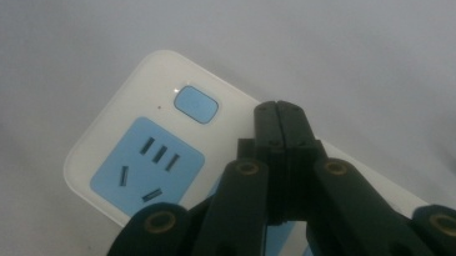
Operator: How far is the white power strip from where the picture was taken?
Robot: About 0.112 m
